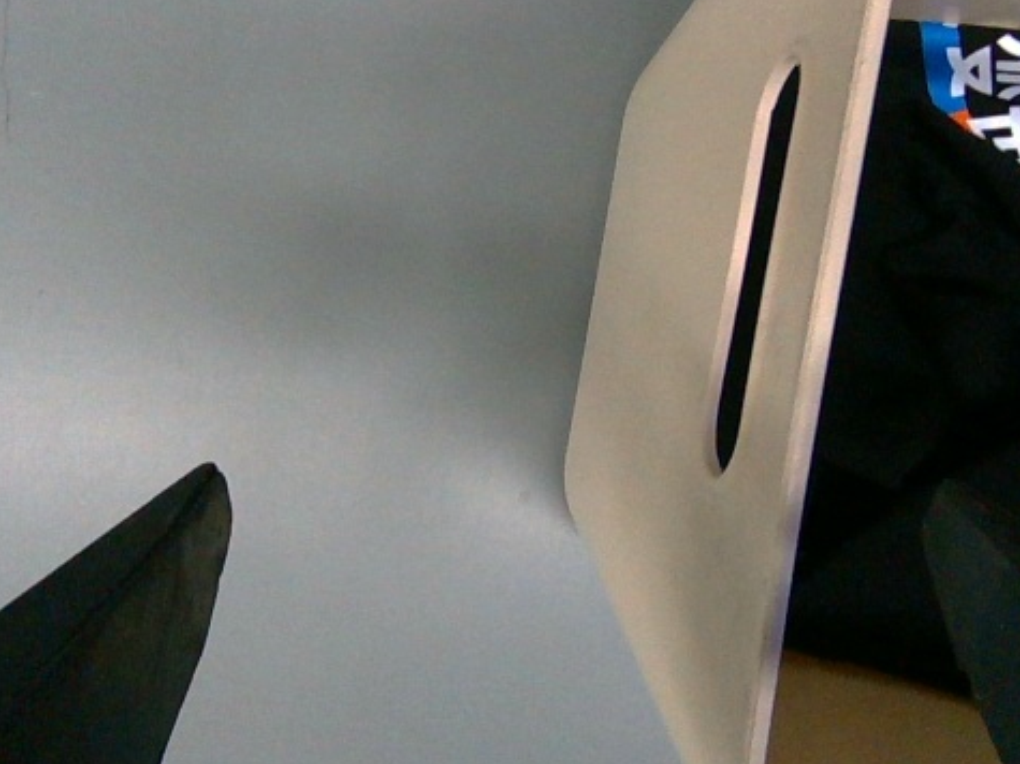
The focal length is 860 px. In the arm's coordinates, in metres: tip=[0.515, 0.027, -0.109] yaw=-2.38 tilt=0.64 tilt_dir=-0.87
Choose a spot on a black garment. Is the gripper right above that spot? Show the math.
Black garment: at (969, 374)
Going straight down, the gripper lands at: (476, 457)
Offset right in the image ≈ 0.176 m
Offset up in the image ≈ 0.035 m
Image right, in the arm's axes = (cos(yaw), sin(yaw)) = (cos(-2.38), sin(-2.38)) = (-0.724, -0.690)
Image up, in the arm's axes = (-sin(yaw), cos(yaw)) = (0.690, -0.724)
Move = offset right × image right + offset up × image up = 0.176 × (-0.724, -0.690) + 0.035 × (0.690, -0.724) = (-0.103, -0.147) m
Goal = tip + move = (0.515, 0.027) + (-0.103, -0.147) = (0.412, -0.120) m
Length of the move = √((-0.103)² + (-0.147)²) = 0.179 m
Lined up (within 0.02 m)? 0.179 ≥ 0.02, so no
